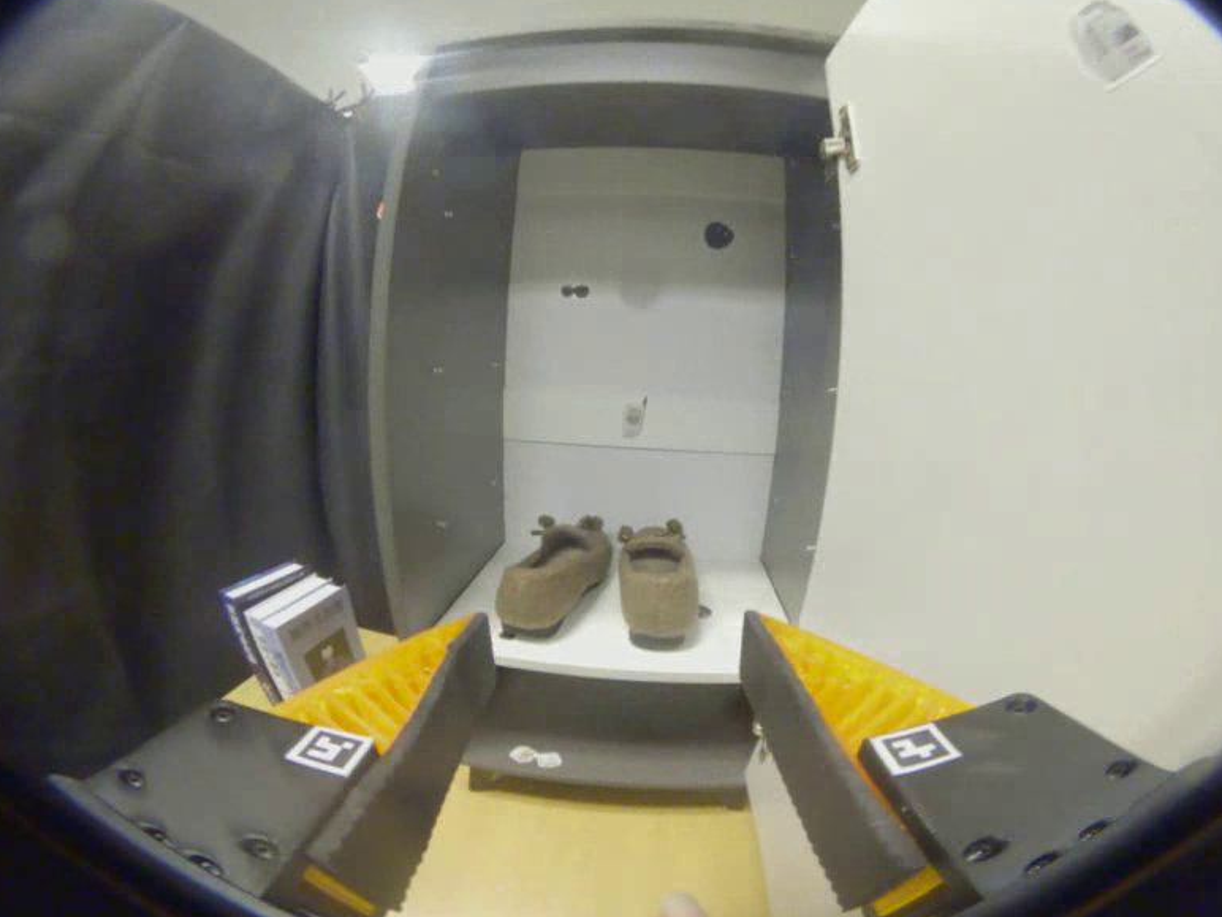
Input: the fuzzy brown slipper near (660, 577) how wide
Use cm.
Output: 6.7 cm.
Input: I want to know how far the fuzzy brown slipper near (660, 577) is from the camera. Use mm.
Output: 437 mm.
